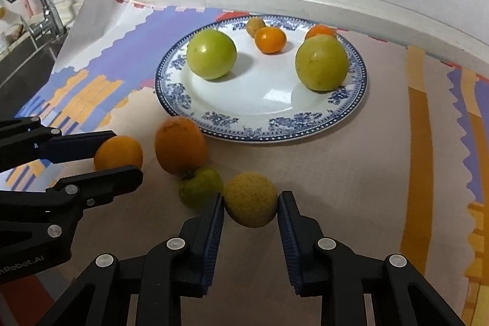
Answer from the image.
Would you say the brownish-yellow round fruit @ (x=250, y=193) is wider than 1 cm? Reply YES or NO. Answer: YES
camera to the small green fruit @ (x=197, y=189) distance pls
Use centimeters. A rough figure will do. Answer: 14 cm
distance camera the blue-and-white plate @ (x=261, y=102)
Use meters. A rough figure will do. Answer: 0.21 m
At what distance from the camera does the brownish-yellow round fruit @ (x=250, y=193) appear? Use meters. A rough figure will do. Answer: 0.11 m
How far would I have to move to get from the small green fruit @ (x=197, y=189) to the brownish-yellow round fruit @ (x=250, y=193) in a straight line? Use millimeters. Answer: 43 mm
